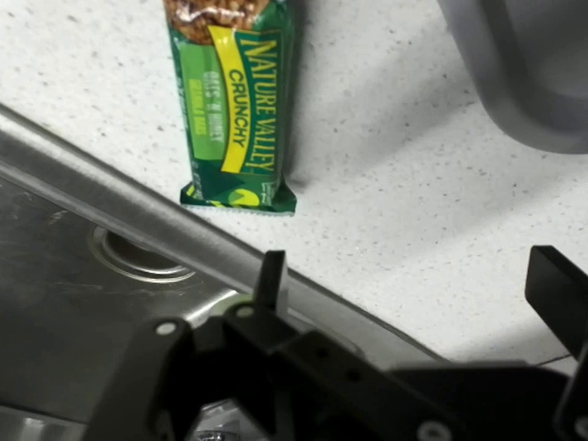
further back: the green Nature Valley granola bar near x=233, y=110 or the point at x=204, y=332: green Nature Valley granola bar near x=233, y=110
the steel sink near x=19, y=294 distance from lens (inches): 22.0
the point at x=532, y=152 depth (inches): 8.3
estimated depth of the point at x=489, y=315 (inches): 13.0
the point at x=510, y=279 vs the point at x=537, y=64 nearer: point at x=537, y=64
